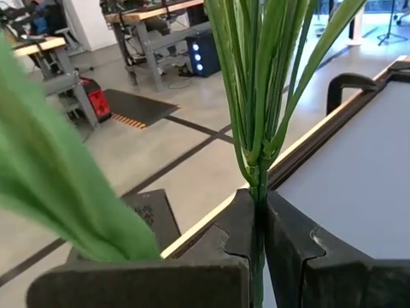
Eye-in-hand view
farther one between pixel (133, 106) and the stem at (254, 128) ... Pixel (133, 106).
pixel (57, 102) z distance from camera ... 2.67 m.
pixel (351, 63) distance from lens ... 2.91 m.
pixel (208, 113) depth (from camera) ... 2.56 m.
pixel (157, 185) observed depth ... 1.82 m.
